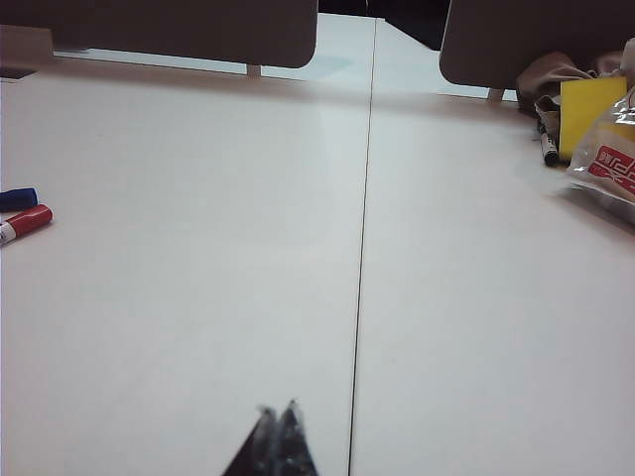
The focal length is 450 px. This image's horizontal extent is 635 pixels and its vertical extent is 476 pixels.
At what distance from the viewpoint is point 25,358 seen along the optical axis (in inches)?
10.06

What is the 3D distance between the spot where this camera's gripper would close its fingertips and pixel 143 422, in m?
0.166

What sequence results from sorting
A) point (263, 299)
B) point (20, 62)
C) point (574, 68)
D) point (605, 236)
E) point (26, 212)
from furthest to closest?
point (20, 62), point (574, 68), point (605, 236), point (26, 212), point (263, 299)

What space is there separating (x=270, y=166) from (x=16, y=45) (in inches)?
21.77

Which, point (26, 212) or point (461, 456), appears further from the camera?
point (26, 212)

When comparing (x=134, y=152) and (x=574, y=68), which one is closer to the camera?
(x=134, y=152)

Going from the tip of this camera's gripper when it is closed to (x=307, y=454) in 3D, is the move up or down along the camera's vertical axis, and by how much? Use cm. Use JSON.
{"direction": "down", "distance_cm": 6.9}

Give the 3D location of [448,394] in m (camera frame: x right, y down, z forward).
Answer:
(0.071, 0.090, 0.258)

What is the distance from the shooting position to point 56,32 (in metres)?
0.739

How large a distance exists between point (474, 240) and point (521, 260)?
0.041 meters

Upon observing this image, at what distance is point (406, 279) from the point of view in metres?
0.342

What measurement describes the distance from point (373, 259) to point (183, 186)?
0.202m

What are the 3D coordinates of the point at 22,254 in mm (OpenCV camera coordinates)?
(-220, 13, 332)

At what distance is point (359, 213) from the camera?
0.419 metres

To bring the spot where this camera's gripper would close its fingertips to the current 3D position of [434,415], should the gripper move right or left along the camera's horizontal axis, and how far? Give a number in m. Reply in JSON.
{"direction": "right", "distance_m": 0.069}

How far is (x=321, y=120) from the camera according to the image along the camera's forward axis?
62.0cm

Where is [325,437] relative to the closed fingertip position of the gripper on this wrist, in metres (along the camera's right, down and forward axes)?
(0.010, 0.065, 0.133)

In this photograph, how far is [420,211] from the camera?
1.412ft

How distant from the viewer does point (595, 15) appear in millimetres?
629

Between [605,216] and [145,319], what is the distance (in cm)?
43.2

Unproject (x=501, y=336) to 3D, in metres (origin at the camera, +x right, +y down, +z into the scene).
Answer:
(0.118, 0.066, 0.299)

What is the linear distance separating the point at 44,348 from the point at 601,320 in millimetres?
363

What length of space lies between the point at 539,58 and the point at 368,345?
1.973ft

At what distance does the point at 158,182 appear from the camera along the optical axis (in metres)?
0.437

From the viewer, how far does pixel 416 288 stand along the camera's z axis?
33.4 centimetres

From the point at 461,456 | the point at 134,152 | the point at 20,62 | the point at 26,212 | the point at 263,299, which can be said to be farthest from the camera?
the point at 20,62

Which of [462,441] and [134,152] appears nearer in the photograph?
[462,441]
